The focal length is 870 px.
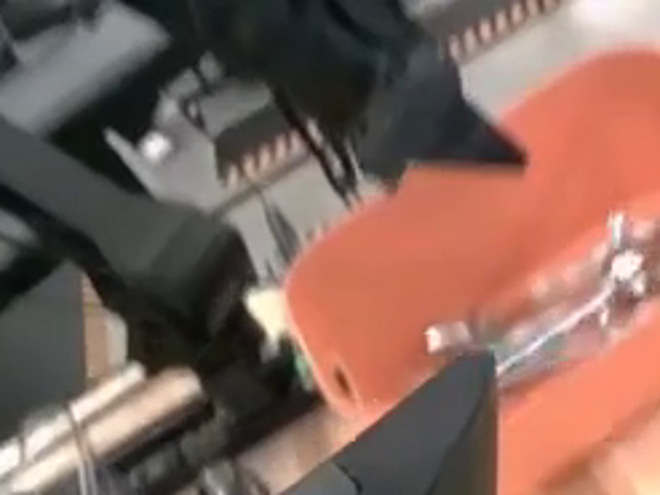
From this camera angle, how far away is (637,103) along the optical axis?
0.55m

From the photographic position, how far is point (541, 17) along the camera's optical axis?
3042 millimetres

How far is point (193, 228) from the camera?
1.879 feet

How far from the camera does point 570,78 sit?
1.816 ft

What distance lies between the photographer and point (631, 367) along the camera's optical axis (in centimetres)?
43.4

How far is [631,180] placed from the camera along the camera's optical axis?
57.8 cm

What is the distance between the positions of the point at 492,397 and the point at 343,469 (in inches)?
0.91

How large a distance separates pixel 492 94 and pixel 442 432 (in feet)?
9.24

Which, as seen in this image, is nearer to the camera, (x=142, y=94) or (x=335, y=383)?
(x=335, y=383)

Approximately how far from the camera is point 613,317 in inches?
20.52

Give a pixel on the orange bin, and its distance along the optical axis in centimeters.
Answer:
(554, 292), 56.9 centimeters

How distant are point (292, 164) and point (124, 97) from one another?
1938 millimetres

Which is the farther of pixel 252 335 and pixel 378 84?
pixel 252 335

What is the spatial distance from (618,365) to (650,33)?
2.42 m

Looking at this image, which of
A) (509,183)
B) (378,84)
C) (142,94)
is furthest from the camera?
(142,94)

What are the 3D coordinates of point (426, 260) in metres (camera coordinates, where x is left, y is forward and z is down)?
(-0.066, 0.579, 0.009)

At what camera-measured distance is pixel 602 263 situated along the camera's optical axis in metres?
0.56

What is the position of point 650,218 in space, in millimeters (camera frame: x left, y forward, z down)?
(-218, 564, -20)
